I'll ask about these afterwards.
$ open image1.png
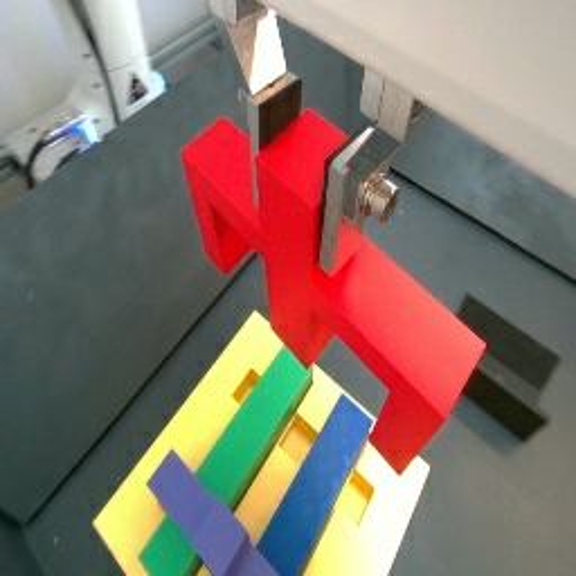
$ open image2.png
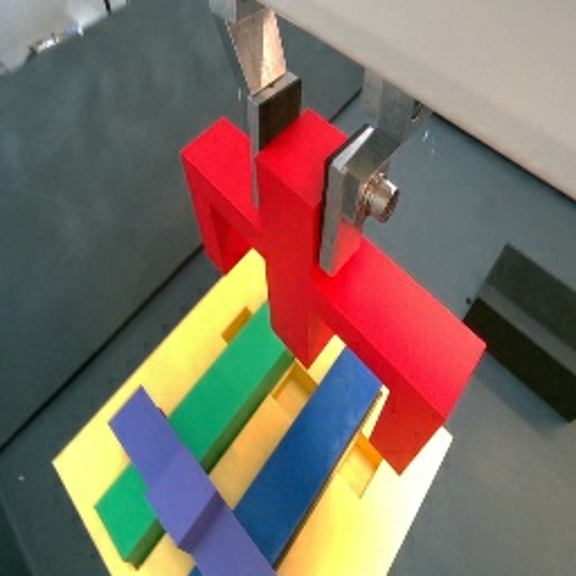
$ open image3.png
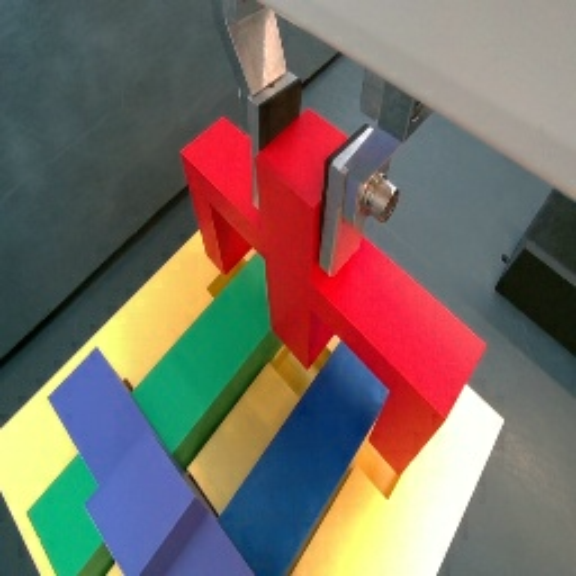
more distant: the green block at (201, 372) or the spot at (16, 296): The spot at (16, 296).
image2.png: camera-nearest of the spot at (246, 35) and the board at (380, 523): The spot at (246, 35).
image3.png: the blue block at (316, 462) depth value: 186 mm.
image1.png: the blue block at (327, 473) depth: 319 mm.
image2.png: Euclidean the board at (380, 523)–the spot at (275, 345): 128 mm.
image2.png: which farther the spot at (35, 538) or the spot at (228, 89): The spot at (228, 89).
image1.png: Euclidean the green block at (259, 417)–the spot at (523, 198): 483 mm.
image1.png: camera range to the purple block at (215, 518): 260 mm.
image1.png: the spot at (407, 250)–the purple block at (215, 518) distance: 419 mm.
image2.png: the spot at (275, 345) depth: 292 mm.
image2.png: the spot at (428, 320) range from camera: 140 mm.
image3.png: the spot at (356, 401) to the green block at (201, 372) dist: 90 mm.
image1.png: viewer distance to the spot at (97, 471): 396 mm.
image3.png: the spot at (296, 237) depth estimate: 140 mm.
